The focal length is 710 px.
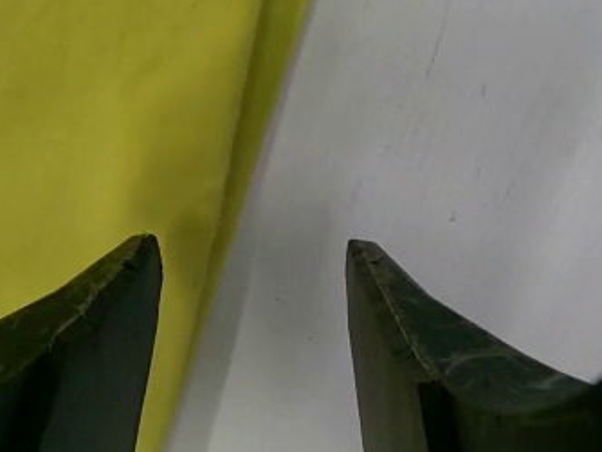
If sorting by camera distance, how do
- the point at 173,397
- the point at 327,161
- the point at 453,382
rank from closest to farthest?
the point at 453,382, the point at 327,161, the point at 173,397

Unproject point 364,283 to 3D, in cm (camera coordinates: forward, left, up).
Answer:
(12.2, -1.1, -1.0)

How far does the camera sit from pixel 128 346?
0.123 metres

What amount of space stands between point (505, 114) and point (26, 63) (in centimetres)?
10.3

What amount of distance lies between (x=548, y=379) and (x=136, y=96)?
0.335 ft

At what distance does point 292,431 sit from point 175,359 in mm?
51

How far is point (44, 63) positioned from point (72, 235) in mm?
45

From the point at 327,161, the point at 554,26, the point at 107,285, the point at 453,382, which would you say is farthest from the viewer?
the point at 327,161

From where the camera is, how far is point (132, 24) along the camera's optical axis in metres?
0.138

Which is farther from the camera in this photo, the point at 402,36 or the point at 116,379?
the point at 402,36

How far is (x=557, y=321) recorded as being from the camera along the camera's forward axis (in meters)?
0.192

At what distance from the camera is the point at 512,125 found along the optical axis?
15.7 cm

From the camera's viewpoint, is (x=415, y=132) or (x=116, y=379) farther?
(x=415, y=132)

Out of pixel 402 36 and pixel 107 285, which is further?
pixel 402 36

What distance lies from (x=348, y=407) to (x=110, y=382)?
11.8cm

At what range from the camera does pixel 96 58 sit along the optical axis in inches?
5.58

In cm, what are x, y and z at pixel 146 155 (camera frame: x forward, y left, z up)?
(15.7, 3.5, 1.6)

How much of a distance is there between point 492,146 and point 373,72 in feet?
0.108

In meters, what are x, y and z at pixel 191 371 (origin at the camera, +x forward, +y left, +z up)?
(0.210, 0.032, -0.043)

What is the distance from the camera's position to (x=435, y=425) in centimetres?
6.8

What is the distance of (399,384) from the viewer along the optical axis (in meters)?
0.087

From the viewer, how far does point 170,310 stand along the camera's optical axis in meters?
0.185

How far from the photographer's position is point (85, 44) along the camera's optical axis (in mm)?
140
